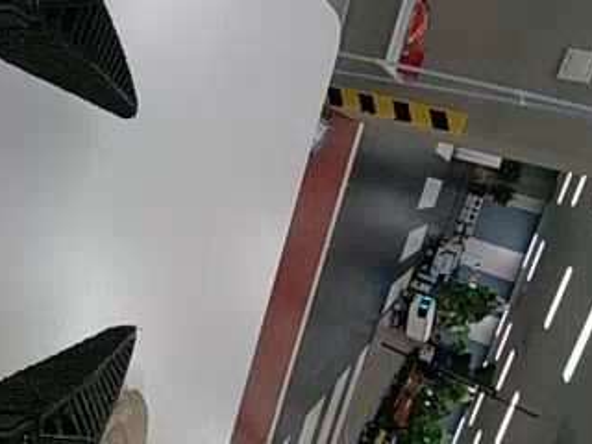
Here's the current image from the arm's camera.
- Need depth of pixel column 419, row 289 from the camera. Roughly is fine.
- 836 cm
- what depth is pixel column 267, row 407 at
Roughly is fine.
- 326 cm
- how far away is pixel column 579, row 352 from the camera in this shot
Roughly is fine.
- 521 cm
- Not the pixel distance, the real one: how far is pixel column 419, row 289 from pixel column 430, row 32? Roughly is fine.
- 713 cm
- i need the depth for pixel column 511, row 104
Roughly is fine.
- 175 cm
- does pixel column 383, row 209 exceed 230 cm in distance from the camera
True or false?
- True
